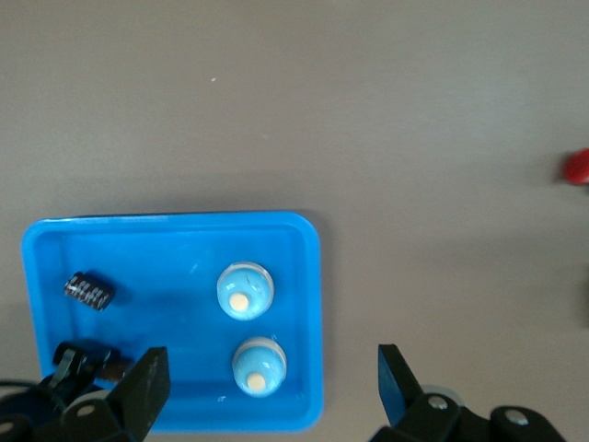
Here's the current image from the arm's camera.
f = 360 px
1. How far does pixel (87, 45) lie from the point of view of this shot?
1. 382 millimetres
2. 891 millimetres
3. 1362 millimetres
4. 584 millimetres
1
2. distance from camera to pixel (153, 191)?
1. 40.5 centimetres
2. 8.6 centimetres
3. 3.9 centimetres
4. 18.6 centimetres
1
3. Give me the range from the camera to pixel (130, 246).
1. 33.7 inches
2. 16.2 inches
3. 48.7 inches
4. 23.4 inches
2
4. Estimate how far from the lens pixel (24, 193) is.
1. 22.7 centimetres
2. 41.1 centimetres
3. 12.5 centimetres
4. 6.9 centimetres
2
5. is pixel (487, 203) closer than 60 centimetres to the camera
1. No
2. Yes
2
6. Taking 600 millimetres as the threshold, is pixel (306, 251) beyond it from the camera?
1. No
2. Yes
1
